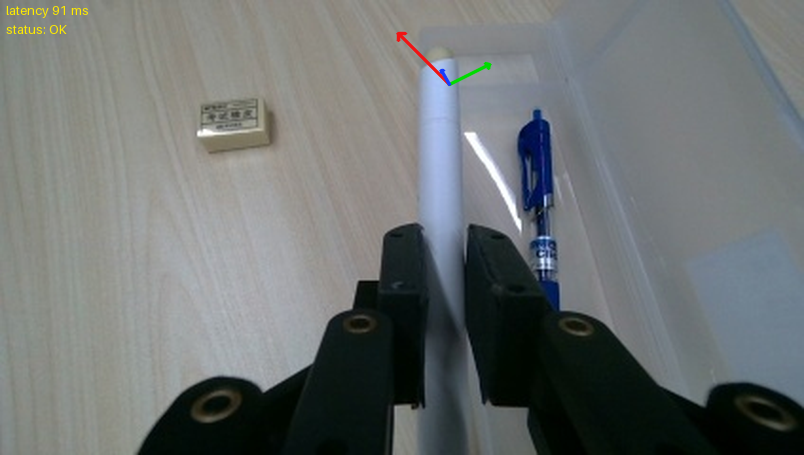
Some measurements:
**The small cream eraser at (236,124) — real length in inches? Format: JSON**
{"answer_in": 1.3}

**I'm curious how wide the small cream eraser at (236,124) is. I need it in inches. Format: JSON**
{"answer_in": 0.9}

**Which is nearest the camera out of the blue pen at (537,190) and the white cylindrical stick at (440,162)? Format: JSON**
{"answer": "white cylindrical stick"}

